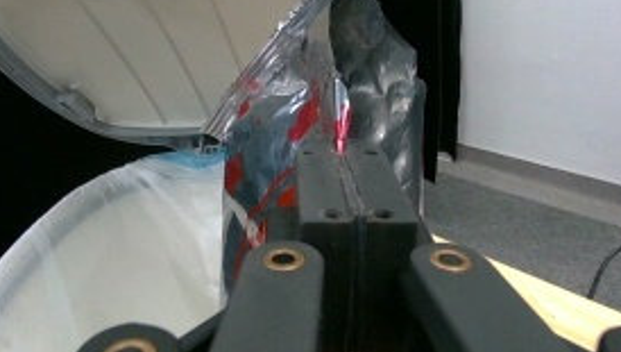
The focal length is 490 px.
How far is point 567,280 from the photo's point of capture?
56.33 inches

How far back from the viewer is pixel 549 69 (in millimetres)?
1666

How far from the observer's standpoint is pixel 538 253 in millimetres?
1543

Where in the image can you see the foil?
(302,107)

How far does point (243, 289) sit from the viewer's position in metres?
0.066

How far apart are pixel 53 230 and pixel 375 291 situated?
27.1 centimetres

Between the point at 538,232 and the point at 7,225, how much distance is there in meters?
1.548

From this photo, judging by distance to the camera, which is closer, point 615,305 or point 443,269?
point 443,269

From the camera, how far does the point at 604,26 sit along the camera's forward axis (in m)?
1.497

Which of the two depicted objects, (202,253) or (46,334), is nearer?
(46,334)

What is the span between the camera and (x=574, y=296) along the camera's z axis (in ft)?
1.706

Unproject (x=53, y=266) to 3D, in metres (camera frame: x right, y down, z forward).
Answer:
(-0.152, 0.053, 0.288)

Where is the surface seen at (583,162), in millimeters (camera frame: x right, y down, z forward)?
(941, -49, 1727)

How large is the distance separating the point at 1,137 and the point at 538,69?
1.628 metres

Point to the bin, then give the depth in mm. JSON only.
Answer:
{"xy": [96, 278], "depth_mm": 325}

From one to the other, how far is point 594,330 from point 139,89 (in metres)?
0.462

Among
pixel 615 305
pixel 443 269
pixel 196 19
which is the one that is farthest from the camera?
pixel 615 305

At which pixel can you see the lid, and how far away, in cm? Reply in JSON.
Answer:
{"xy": [121, 5], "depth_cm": 23.9}

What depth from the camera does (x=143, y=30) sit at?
256mm

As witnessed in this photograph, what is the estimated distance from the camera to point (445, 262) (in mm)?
74
